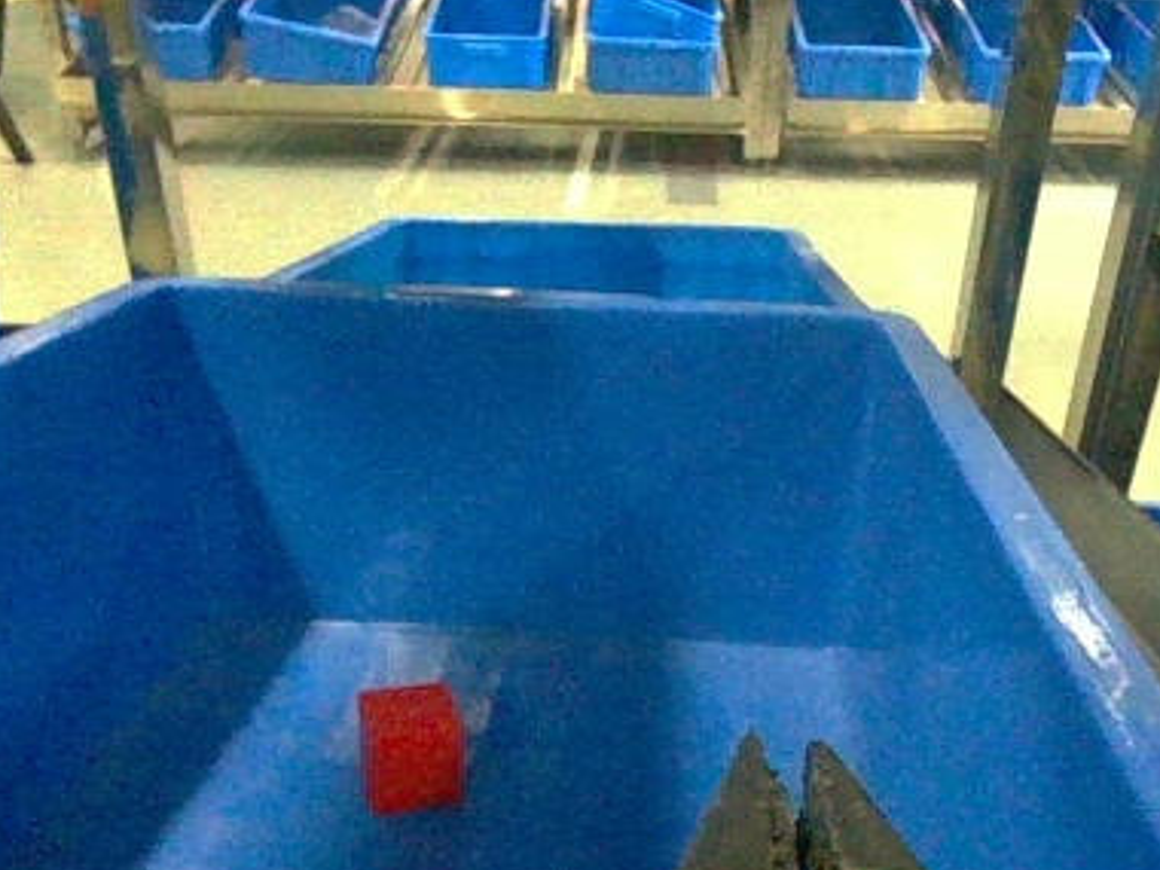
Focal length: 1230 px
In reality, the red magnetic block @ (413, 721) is four centimetres wide.
